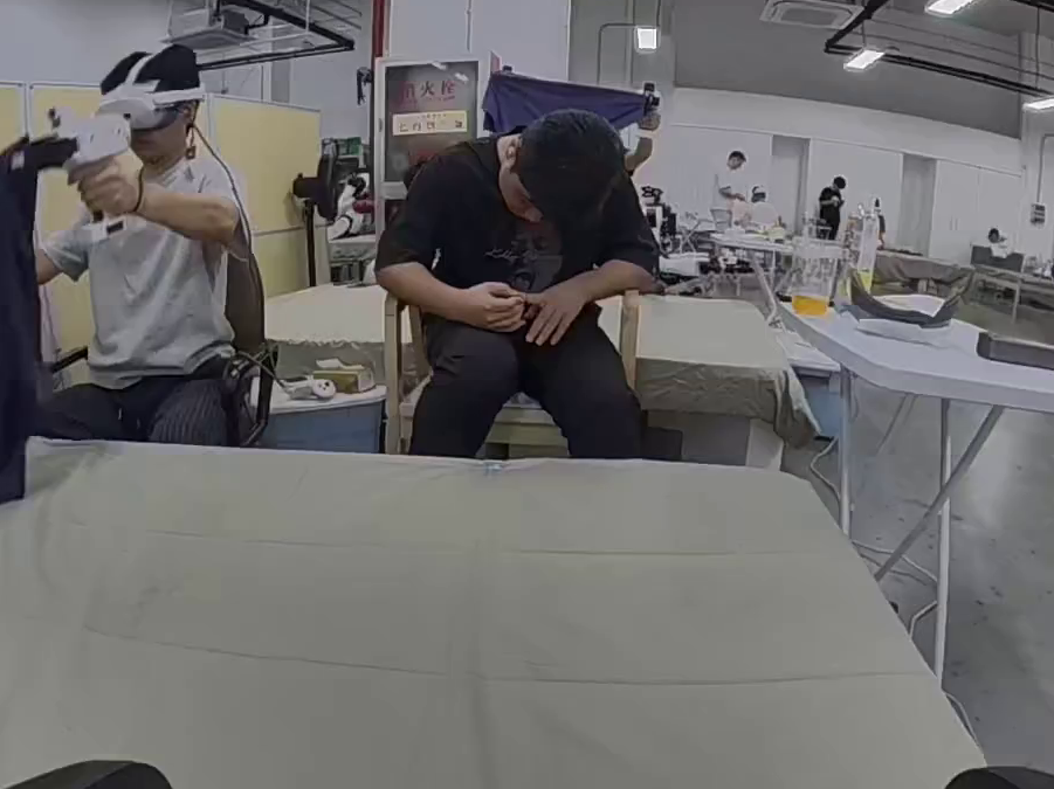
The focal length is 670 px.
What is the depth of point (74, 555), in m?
0.690
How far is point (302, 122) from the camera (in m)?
3.088
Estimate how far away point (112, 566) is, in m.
0.678
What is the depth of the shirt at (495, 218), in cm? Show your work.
Real size ≈ 57.0 cm
Opposite edges: (406, 196), (658, 259)
Size in pixels = sqrt((658 - 406)^2 + (259 - 196)^2) = 260 px
Distance from the camera = focal length * real size / size in pixels = 670 * 57.0 / 260 = 146.9 cm
